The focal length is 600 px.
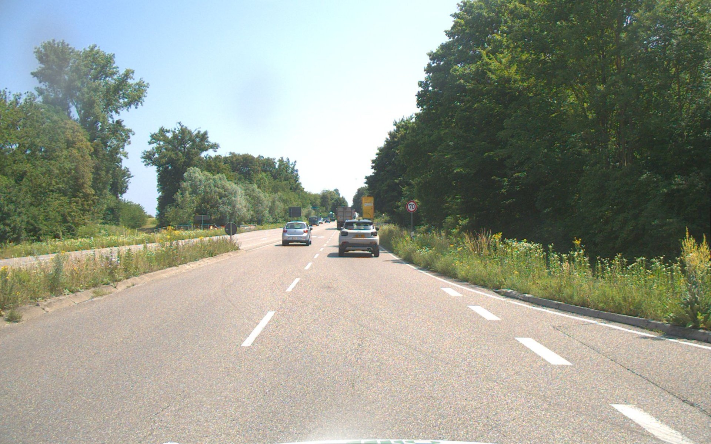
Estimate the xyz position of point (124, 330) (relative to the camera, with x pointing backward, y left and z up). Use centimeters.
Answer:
(-826, 327, -148)

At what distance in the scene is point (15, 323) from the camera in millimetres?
8552

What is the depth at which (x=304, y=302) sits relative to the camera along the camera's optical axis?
37.5 ft

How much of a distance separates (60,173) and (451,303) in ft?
203

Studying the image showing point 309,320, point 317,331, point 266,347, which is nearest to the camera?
point 266,347

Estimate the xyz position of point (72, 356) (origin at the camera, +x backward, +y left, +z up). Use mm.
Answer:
(-6749, 3263, -1488)

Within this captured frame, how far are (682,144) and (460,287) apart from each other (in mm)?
8968

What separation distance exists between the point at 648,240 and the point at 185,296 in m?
14.2

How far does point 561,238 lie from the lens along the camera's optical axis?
2453 cm

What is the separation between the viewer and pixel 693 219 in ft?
58.4

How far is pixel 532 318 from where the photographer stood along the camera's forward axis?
9953 millimetres

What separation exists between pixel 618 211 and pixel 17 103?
197ft

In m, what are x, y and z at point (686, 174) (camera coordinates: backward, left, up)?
(-18.42, -10.02, 1.29)

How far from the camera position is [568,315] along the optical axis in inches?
404

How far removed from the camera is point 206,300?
453 inches

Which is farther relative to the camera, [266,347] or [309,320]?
[309,320]

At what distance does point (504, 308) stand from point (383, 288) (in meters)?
3.59

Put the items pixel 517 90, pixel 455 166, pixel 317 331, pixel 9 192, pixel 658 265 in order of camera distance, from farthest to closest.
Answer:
1. pixel 9 192
2. pixel 455 166
3. pixel 517 90
4. pixel 658 265
5. pixel 317 331

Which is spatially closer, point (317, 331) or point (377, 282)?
point (317, 331)

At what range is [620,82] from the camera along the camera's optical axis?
18.5m

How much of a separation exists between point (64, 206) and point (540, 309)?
212ft

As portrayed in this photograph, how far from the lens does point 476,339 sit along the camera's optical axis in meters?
8.04

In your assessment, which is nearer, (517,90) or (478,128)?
(517,90)
